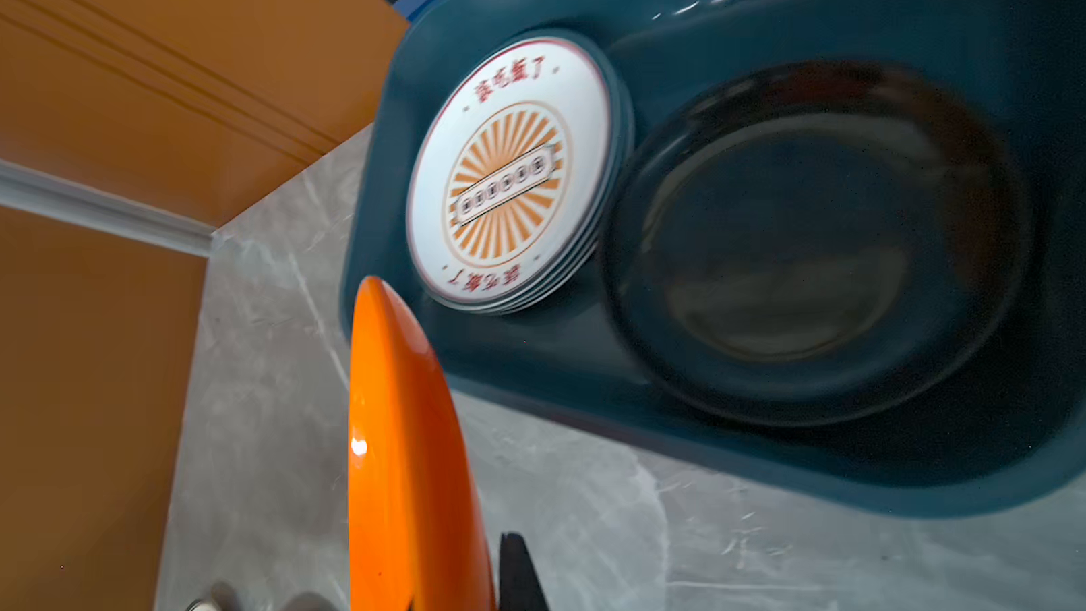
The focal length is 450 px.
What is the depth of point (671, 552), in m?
0.226
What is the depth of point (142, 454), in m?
0.708
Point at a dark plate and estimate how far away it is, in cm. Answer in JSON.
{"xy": [817, 246], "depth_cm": 19.6}
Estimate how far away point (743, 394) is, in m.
0.190
